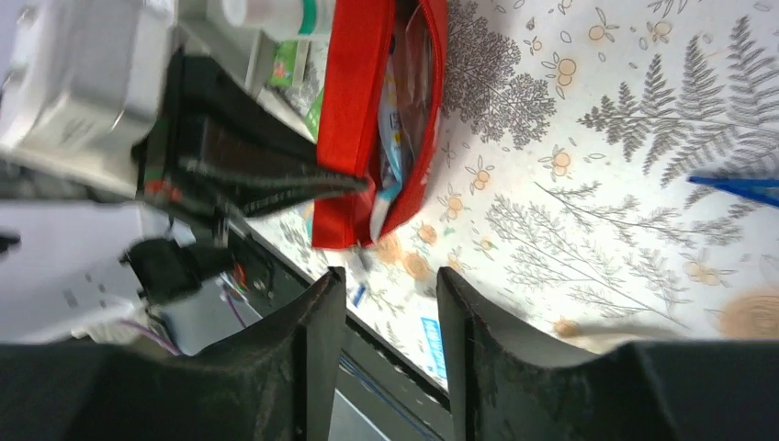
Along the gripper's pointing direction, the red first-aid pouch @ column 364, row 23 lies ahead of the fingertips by 11 centimetres.
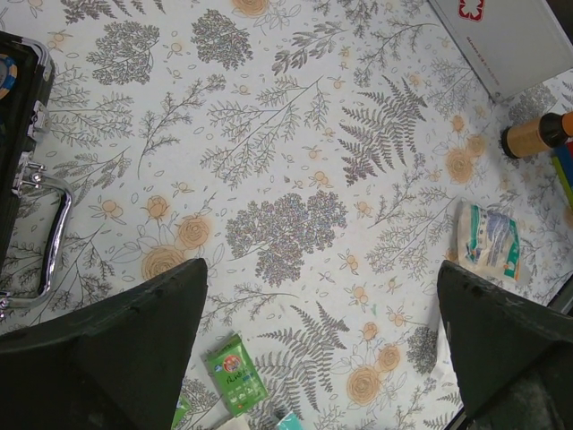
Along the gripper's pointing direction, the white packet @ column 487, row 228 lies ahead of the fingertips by 21 centimetres.
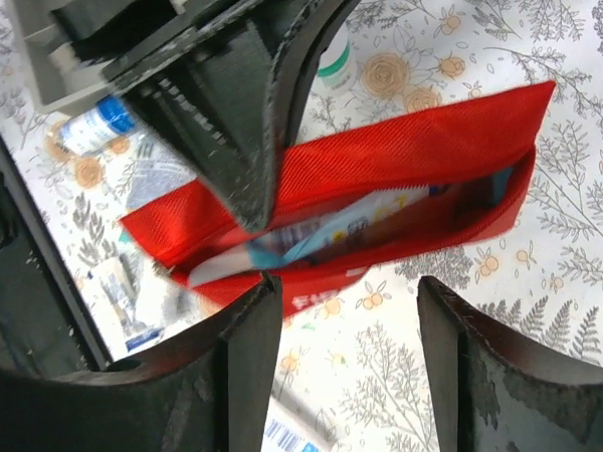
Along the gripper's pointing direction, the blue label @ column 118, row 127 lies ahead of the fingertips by 23 centimetres.
